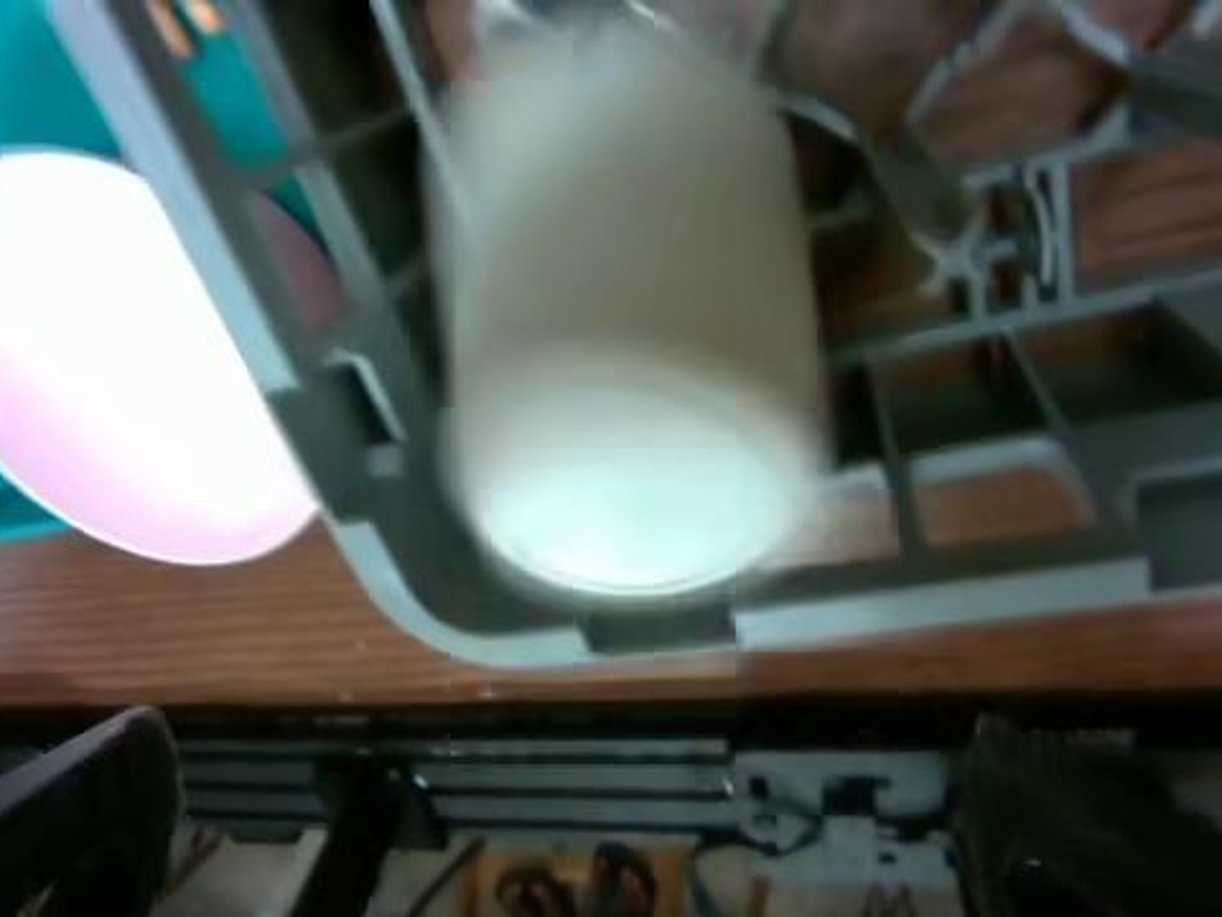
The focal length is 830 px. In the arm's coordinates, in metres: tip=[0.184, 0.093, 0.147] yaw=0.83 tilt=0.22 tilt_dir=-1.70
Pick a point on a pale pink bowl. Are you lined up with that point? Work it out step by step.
Pale pink bowl: pixel (77, 355)
Going straight down, the gripper lands at: (670, 291)
Offset right in the image ≈ -0.178 m
Offset up in the image ≈ -0.027 m
Image right, in the arm's axes = (cos(yaw), sin(yaw)) = (cos(0.83), sin(0.83)) = (0.675, 0.738)
Image up, in the arm's axes = (-sin(yaw), cos(yaw)) = (-0.738, 0.675)
Move = offset right · image right + offset up · image up = -0.178 · (0.675, 0.738) + (-0.027) · (-0.738, 0.675) = (-0.100, -0.150) m
Target = tip + move = (0.184, 0.093) + (-0.100, -0.150) = (0.084, -0.057) m
Length of the move = √((-0.100)² + (-0.150)²) = 0.180 m
Lined up (within 0.02 m)? 0.180 ≥ 0.02, so no
